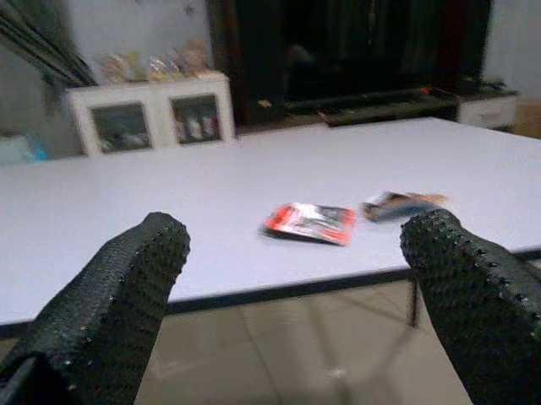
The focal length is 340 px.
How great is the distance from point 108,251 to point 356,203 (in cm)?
39.5

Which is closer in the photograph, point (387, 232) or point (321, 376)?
point (387, 232)

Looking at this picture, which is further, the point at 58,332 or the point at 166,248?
the point at 166,248

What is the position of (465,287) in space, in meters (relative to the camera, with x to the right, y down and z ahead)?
(0.043, 0.019, 0.074)

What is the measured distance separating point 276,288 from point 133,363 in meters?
0.230

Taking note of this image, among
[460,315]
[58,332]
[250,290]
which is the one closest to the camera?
[58,332]

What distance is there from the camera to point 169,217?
0.098 m

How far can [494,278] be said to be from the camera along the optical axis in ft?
0.220

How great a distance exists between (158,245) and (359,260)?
0.263 m

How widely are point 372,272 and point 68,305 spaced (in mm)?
274

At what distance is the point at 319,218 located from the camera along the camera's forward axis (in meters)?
0.388

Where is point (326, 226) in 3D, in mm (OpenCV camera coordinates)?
(62, 30, 372)

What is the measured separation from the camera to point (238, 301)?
29.0cm

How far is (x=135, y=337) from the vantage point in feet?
0.229

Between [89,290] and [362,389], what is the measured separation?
3.435ft

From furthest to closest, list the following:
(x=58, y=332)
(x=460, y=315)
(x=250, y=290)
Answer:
(x=250, y=290) > (x=460, y=315) > (x=58, y=332)

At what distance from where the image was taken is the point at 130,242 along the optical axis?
0.254 ft

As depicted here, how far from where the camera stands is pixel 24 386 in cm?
5.3

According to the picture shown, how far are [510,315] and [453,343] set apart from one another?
2.1 cm

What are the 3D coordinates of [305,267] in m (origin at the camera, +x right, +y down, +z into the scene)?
(0.033, 0.063, 0.313)

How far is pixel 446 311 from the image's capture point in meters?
0.082

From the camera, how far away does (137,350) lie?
7.1 centimetres
